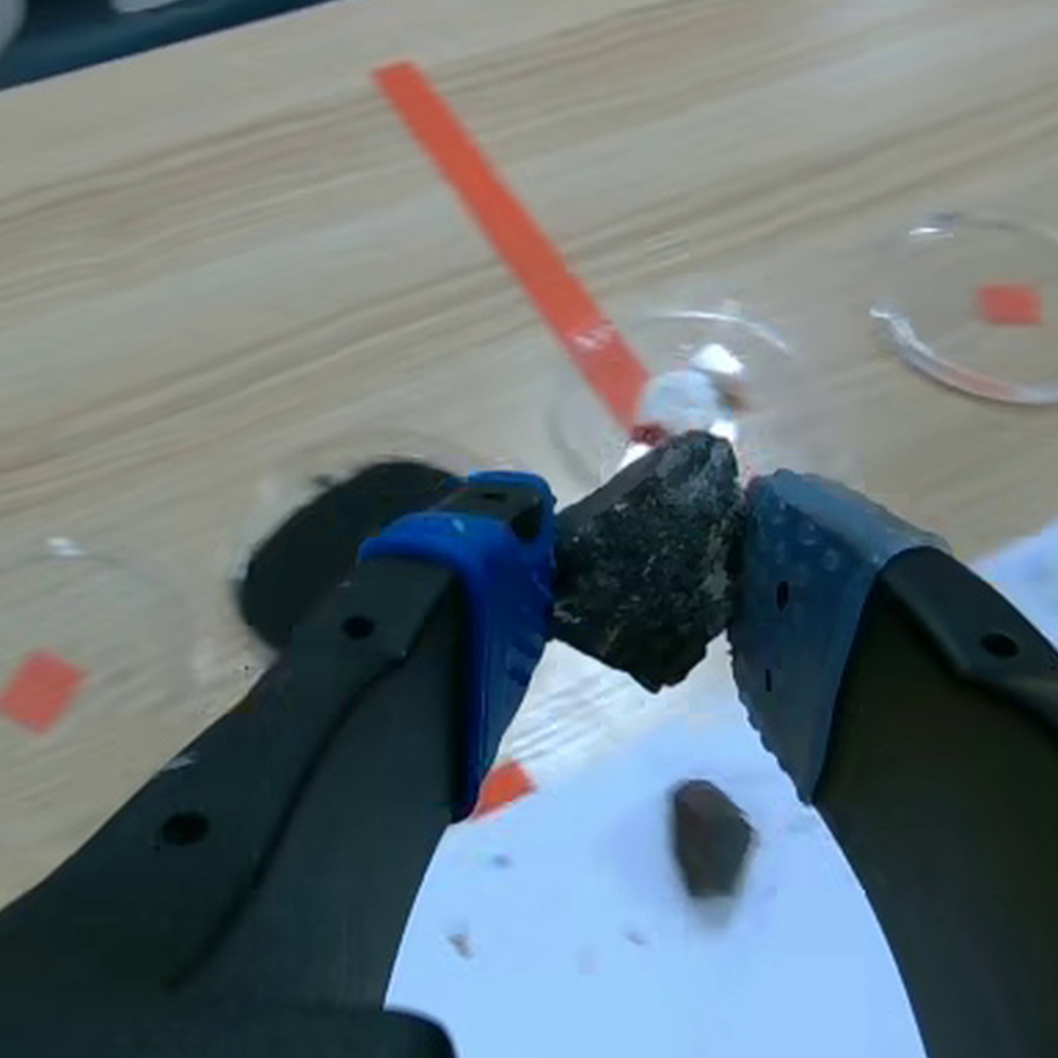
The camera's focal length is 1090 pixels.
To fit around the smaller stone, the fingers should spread 0.020 m.
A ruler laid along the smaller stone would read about 0.029 m.
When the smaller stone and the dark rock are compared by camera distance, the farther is the smaller stone.
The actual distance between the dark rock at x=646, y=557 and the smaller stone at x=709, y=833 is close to 0.134 m.
